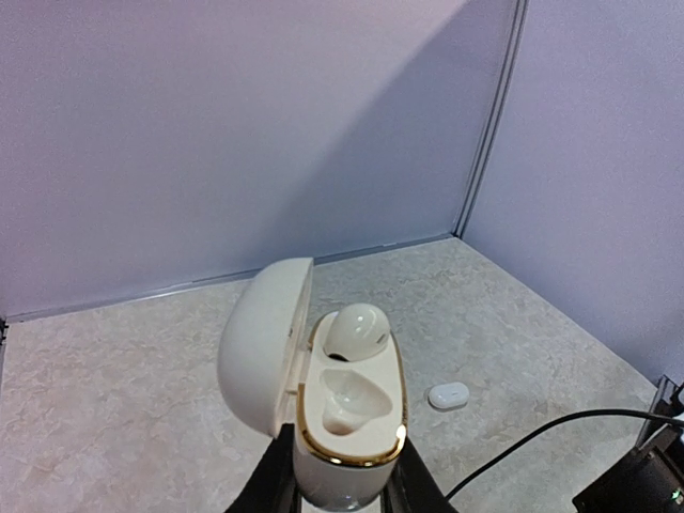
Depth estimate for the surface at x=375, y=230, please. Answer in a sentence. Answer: From where the picture was taken, the surface at x=375, y=230 is about 884 mm away.
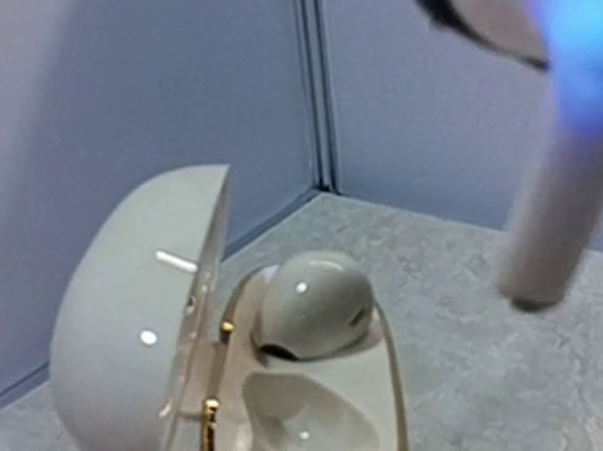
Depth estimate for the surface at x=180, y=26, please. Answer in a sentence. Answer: From where the picture was taken, the surface at x=180, y=26 is about 811 mm away.
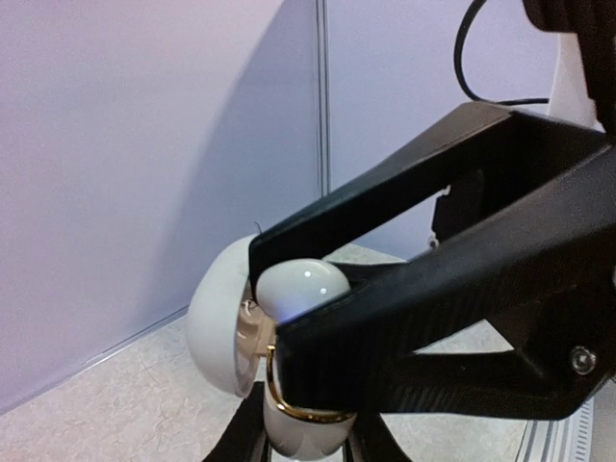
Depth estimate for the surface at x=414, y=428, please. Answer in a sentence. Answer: From where the picture was taken, the surface at x=414, y=428 is about 416 mm away.
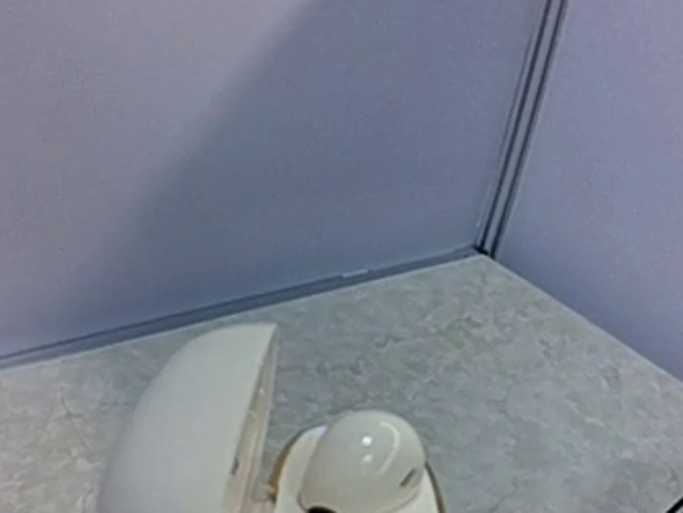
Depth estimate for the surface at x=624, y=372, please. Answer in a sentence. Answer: From where the picture was taken, the surface at x=624, y=372 is about 818 mm away.
